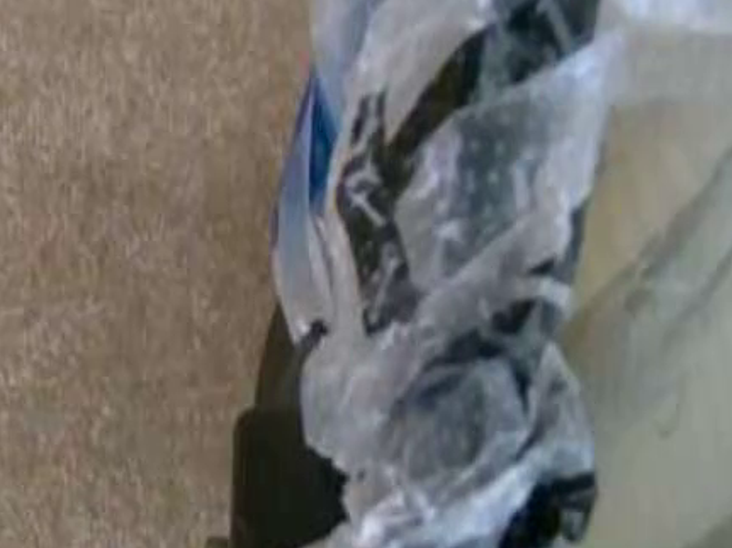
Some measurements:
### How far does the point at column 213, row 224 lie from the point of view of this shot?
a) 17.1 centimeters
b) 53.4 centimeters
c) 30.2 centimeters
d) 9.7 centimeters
c)

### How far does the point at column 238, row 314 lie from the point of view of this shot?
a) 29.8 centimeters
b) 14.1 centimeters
a)

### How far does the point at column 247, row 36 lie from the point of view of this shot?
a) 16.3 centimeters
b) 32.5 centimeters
b)

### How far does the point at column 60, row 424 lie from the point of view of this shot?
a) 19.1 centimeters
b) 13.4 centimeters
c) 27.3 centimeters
c)

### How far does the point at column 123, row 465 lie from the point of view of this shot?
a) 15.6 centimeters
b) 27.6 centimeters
b)

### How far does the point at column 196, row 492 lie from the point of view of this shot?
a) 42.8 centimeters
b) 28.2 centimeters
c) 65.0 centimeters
b)

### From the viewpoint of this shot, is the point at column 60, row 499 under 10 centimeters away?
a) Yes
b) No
b)

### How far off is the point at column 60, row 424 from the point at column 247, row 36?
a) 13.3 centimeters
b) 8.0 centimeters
a)

